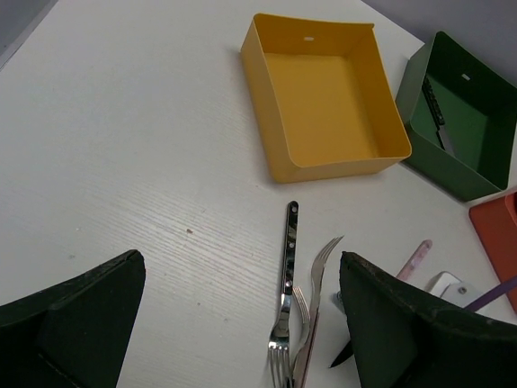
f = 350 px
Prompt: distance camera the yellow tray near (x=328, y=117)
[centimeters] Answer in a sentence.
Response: The distance from the camera to the yellow tray near (x=328, y=117) is 49.9 cm.

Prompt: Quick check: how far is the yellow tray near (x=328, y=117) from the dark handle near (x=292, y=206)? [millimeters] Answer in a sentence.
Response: As the crow flies, the yellow tray near (x=328, y=117) to the dark handle near (x=292, y=206) is 152 mm.

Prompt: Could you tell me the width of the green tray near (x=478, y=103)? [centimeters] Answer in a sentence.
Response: Side to side, the width of the green tray near (x=478, y=103) is about 20.4 cm.

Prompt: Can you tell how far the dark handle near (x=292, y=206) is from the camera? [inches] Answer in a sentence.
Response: The dark handle near (x=292, y=206) lies at roughly 17.3 in from the camera.

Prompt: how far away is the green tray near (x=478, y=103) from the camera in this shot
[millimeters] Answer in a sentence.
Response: Seen from the camera, the green tray near (x=478, y=103) lies at a depth of 607 mm.

